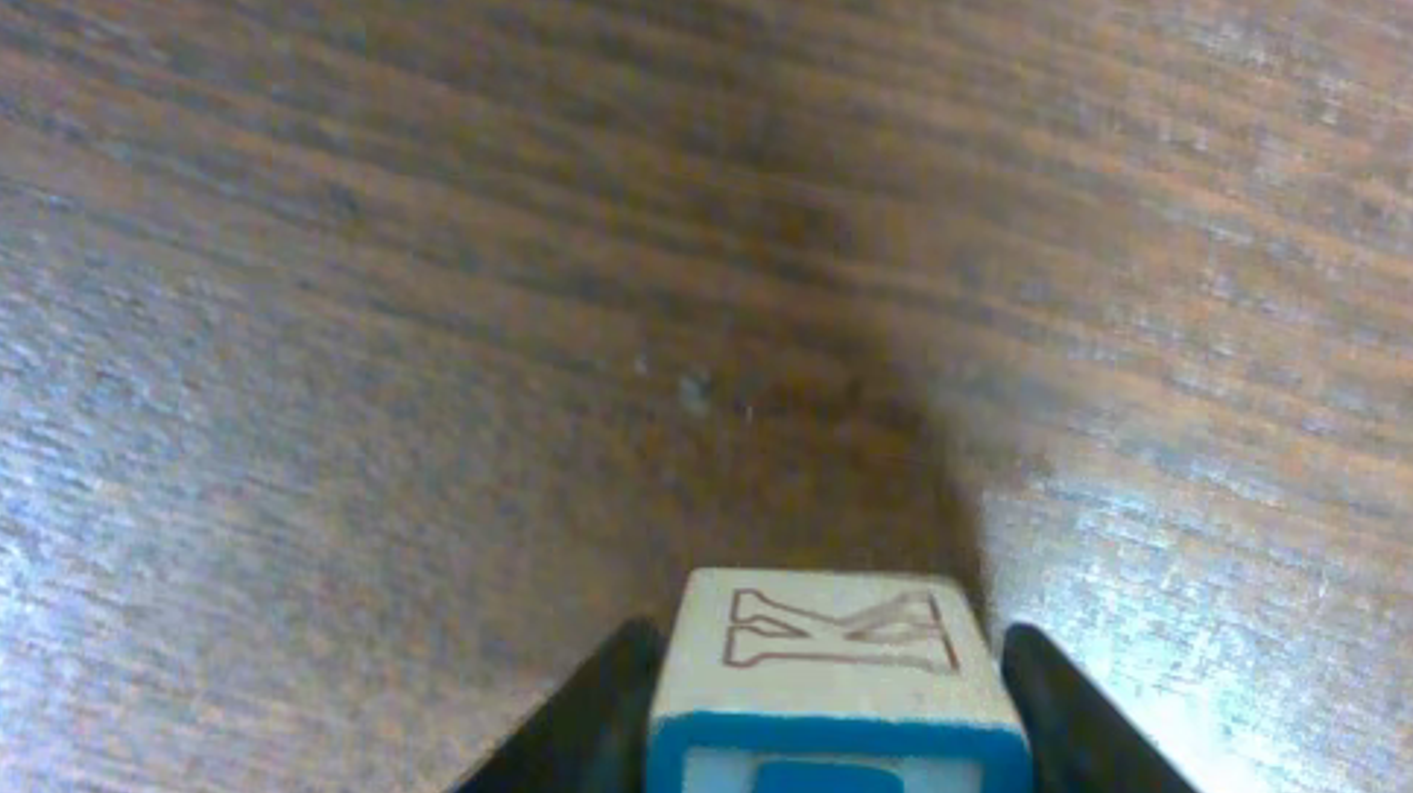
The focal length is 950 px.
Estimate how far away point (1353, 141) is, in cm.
10.7
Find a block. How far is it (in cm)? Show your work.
Position in the image: (838, 738)
Edges: (653, 709), (1013, 709)
Size in pixels = 1013 - 653 = 360 px
Actual size ~ 2.7 cm
Depth = focal length * actual size / size in pixels = 950 * 2.7 / 360 = 7.1 cm
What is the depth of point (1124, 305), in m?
0.107
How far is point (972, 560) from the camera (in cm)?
10.8
